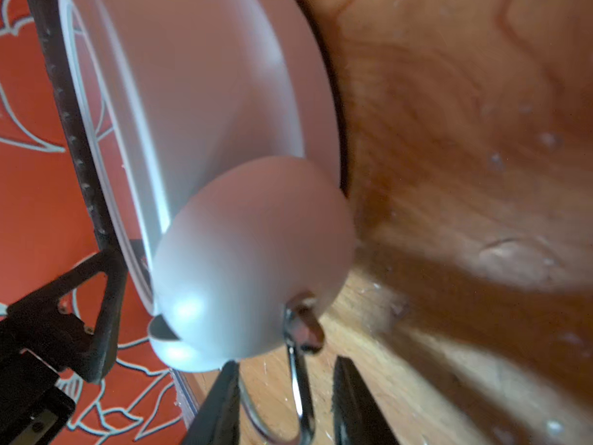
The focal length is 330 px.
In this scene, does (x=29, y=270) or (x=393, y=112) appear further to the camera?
(x=29, y=270)

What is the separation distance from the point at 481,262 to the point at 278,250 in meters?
0.043

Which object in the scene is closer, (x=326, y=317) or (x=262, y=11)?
(x=262, y=11)

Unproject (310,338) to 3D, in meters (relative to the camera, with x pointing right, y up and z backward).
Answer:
(0.003, -0.021, -0.067)

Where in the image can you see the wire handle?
(300,411)

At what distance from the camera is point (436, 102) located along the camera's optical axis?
2.63 inches

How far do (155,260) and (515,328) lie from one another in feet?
0.247

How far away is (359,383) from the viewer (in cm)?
8.7

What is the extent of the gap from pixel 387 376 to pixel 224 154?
3.21 inches

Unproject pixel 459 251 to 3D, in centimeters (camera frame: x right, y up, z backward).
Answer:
(3.6, -0.6, -7.4)

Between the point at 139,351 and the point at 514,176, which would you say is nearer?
the point at 514,176

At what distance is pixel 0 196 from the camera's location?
0.446 meters

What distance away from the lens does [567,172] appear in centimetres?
5.4

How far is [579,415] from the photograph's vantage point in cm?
6.5

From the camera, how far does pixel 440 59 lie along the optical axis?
0.063m

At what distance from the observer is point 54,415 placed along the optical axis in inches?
7.78

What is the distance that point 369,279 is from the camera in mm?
101

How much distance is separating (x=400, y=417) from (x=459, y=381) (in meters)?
0.032
